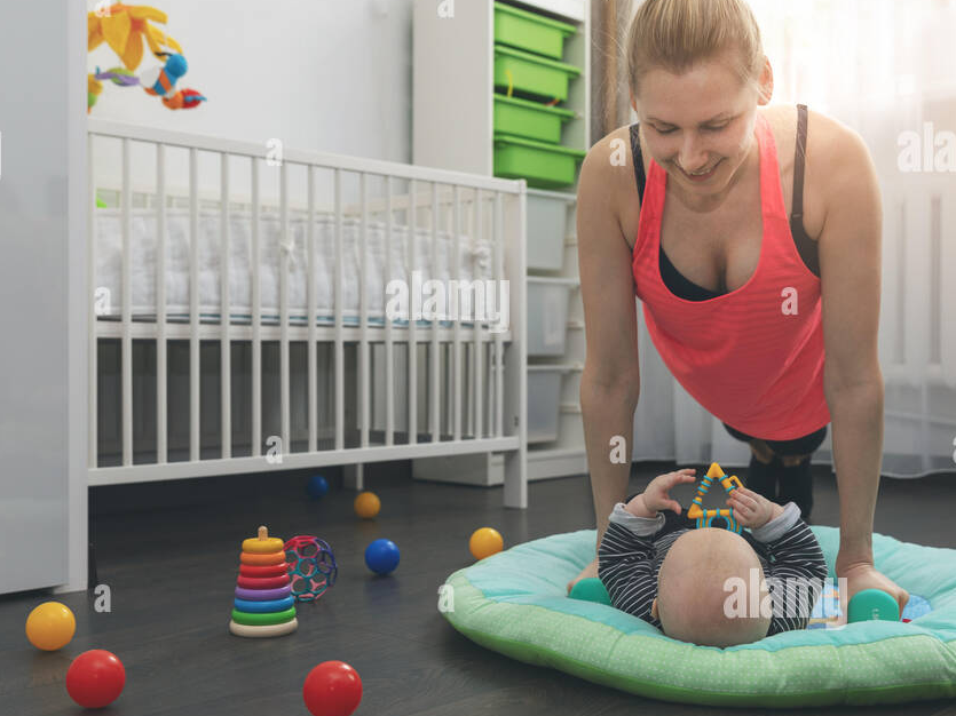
<question>Ignore everything else; how wide is the white crib? Roughly is fine. Say it as you would aloud.</question>
<answer>one hundred centimetres</answer>
<question>How wide does the rainbow stacking ring toy at column 263, row 590 measure? Roughly is fine. Say it as you would aloud.</question>
<answer>eight centimetres</answer>
<question>Which one is more in the foreground, the white shelf unit or the round green cushion mat?</question>
<answer>the round green cushion mat</answer>
<question>How long is the rainbow stacking ring toy at column 263, row 590 from one end to the other? Roughly is fine. Say it as you would aloud.</question>
<answer>seventeen centimetres</answer>
